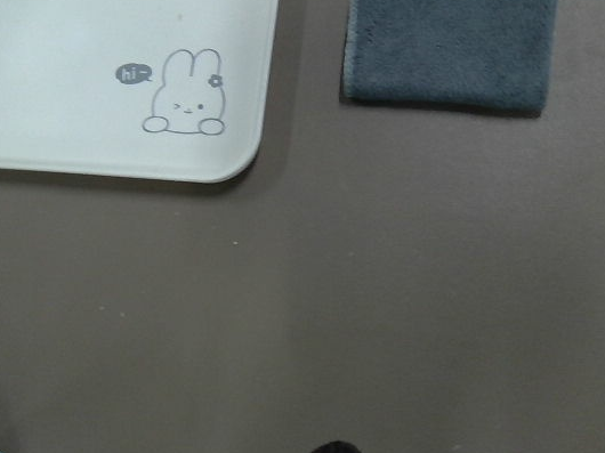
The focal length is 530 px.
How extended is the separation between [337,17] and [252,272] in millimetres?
181

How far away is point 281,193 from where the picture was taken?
0.341 metres

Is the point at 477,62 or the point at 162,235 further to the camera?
the point at 162,235

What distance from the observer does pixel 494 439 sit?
0.957 feet

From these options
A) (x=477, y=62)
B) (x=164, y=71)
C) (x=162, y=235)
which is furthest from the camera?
(x=164, y=71)

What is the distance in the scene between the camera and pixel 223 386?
32.3 cm

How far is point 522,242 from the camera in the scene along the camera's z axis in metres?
0.309

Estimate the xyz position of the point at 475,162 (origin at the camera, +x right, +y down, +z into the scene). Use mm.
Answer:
(104, -39, 323)

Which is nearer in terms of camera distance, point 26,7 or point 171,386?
point 171,386

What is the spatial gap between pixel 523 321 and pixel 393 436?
98 millimetres

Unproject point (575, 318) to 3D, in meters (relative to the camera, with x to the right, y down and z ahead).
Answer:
(0.151, 0.051, 0.297)

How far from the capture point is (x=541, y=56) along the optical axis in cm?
31.4

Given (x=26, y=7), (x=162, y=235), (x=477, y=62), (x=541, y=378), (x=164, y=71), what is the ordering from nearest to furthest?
1. (x=541, y=378)
2. (x=477, y=62)
3. (x=162, y=235)
4. (x=164, y=71)
5. (x=26, y=7)

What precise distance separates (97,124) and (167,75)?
61mm

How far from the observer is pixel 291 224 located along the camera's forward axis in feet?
1.100

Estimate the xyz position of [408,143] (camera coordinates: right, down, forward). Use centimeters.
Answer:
(6.6, -5.2, 33.2)

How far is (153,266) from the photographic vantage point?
347mm

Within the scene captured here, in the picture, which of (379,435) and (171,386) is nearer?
(379,435)

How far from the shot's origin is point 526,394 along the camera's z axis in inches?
11.55

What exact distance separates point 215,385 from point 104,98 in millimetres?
217

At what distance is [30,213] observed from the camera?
0.371 m

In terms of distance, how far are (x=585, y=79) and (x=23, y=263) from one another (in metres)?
0.384

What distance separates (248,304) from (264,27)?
189 millimetres
